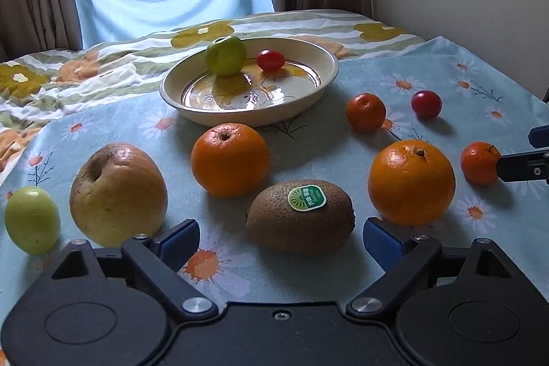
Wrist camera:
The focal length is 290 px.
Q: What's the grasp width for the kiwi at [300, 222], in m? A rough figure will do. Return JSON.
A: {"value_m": 0.04}
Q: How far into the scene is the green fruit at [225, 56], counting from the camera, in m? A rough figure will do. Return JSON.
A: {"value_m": 0.32}
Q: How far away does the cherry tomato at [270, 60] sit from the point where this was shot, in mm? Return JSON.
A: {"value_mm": 340}
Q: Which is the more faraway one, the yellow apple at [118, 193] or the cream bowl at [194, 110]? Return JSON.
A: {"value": "cream bowl"}
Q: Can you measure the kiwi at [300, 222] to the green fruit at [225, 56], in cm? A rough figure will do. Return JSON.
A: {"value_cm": 24}
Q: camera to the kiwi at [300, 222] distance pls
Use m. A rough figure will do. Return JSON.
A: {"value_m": 0.15}
